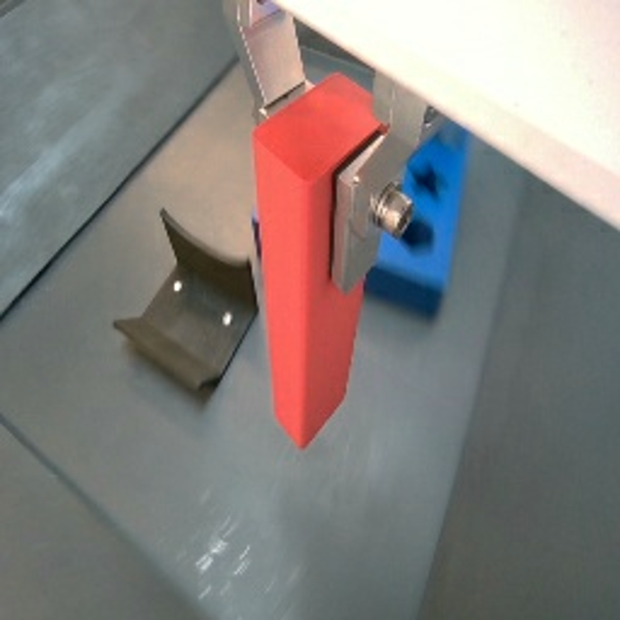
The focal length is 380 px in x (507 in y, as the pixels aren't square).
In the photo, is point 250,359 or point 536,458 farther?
point 250,359

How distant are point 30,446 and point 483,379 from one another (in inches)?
18.93

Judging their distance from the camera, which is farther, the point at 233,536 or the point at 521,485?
the point at 233,536

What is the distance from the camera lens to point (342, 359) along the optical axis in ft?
0.649

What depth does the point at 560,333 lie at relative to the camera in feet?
1.176

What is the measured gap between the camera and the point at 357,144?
11.4 centimetres

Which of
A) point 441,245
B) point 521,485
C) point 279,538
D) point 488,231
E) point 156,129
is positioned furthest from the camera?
point 156,129

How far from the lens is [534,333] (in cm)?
38.2

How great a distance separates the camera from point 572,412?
31.0 cm

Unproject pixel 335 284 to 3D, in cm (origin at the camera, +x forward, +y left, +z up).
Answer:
(15.1, -1.3, 0.8)

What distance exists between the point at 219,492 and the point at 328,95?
0.320 meters

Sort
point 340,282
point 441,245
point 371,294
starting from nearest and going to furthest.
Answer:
point 340,282, point 441,245, point 371,294

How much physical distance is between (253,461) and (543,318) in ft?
1.033

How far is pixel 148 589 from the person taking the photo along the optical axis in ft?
1.041

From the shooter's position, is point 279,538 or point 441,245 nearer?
point 279,538

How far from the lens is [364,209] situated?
4.44 inches

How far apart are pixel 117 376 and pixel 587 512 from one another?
0.443 m

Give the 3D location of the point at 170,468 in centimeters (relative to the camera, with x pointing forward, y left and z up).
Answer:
(37.9, 13.3, -12.0)

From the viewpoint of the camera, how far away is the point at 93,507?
1.200 feet

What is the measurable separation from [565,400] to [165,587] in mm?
367

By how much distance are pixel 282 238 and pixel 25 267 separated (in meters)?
0.489

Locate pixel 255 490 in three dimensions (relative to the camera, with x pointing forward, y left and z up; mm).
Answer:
(368, 46, -132)

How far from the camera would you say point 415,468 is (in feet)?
1.217
